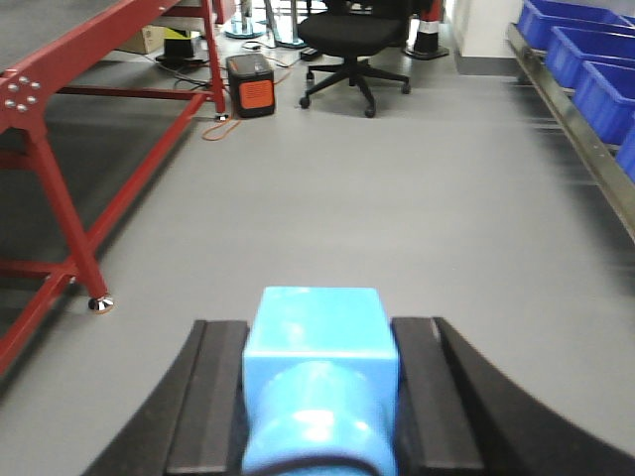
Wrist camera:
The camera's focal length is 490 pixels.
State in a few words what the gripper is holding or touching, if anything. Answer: A light blue object
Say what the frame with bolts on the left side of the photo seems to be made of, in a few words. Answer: Painted metal
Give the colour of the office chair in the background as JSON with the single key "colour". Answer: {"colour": "black"}
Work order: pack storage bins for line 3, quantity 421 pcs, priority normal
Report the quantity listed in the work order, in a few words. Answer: 421 pcs
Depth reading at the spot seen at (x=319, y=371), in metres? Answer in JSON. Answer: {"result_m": 0.09}
